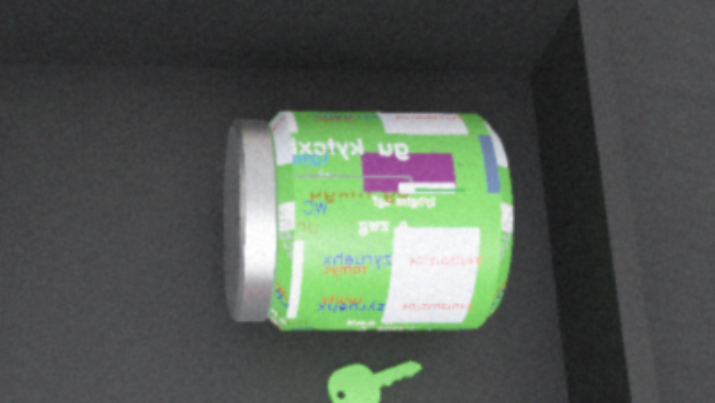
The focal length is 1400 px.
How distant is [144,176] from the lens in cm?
61.9

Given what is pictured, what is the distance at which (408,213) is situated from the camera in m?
0.538

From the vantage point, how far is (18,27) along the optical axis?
1.963 feet

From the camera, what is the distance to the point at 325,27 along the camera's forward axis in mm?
617

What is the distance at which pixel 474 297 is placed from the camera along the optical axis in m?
0.554

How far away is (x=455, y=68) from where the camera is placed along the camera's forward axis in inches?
26.07
